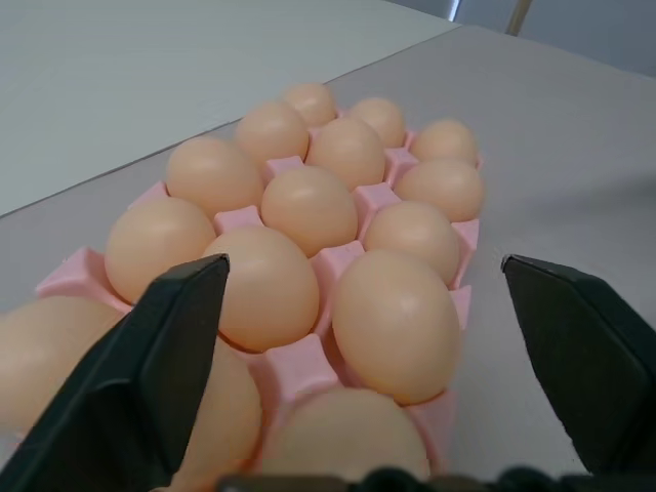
**Question:** Camera-to-eggs located at (394,323) range (cm)?
**Answer:** 11.2 cm

**Question:** quick q: the point at (631,331) under 4 cm from the cam?
**Answer:** no

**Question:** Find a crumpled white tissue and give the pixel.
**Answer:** I'd need a view that shows the crumpled white tissue, and this one doesn't.

